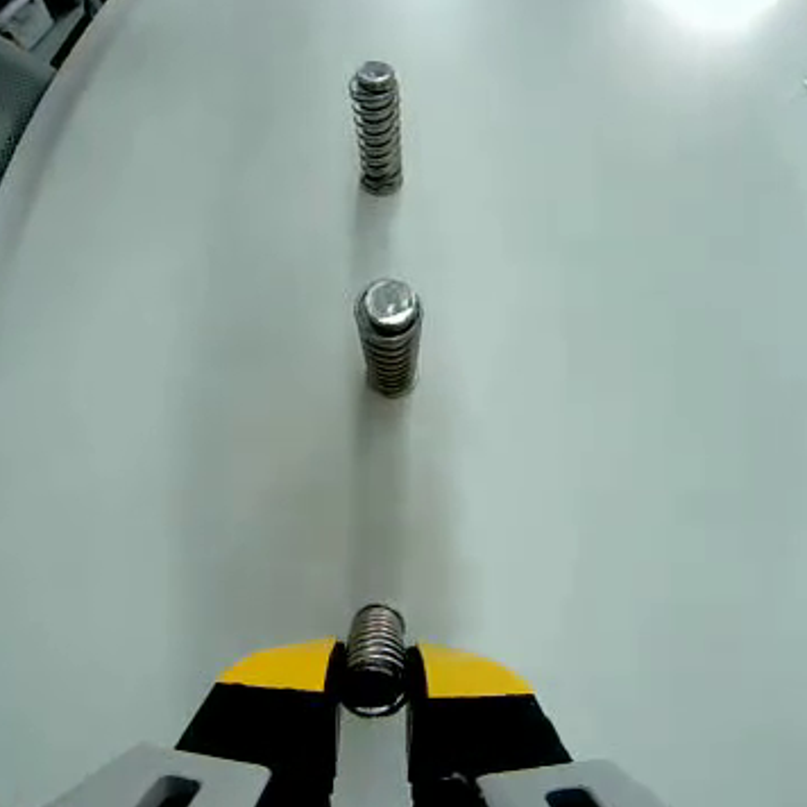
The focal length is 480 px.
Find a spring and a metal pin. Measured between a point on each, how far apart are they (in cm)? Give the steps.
Spring: pixel (375, 80), depth ≈ 11.9 cm
Metal pin: pixel (391, 311), depth ≈ 10.3 cm
Offset in the image plane ≈ 7.8 cm
Depth offset = 11.9 − 10.3 = 1.6 cm
Distance = √(offset in the image plane² + depth offset²) = √(7.8² + 1.6²) = 8.0 cm
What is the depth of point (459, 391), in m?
0.159
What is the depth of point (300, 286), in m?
0.170
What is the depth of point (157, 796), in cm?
4.8
